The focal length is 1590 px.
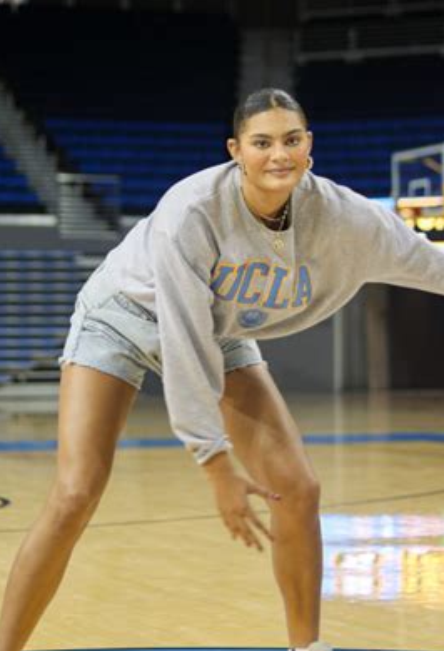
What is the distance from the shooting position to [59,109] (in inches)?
1016

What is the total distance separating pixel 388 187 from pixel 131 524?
16798 millimetres

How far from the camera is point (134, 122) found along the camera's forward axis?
85.2ft

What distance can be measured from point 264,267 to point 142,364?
0.41 meters

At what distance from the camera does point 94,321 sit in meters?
3.93

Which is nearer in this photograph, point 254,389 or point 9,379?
point 254,389

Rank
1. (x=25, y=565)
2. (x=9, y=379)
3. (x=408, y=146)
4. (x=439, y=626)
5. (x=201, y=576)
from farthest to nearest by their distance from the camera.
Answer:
(x=408, y=146), (x=9, y=379), (x=201, y=576), (x=439, y=626), (x=25, y=565)

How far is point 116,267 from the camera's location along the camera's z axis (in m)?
3.97

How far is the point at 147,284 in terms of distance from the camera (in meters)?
3.87

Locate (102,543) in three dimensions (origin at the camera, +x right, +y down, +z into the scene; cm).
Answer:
(-55, 100, 736)

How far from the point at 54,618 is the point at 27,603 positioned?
5.39 feet

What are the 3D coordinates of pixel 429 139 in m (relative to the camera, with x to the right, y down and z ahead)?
(3.25, -2.91, 24.82)

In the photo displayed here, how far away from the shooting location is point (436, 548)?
7.08 meters

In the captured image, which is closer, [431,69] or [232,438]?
[232,438]

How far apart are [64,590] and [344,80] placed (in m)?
21.5

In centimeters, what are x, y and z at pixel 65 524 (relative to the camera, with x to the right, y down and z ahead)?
(-37, 47, 380)

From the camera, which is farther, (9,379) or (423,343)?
(423,343)

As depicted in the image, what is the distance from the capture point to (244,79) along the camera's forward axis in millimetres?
26927

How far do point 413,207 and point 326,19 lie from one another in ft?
27.3

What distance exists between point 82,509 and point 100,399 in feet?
0.88

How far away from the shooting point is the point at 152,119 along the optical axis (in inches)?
1030

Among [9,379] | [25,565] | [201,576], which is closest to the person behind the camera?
[25,565]

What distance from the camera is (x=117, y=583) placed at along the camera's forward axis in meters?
6.16
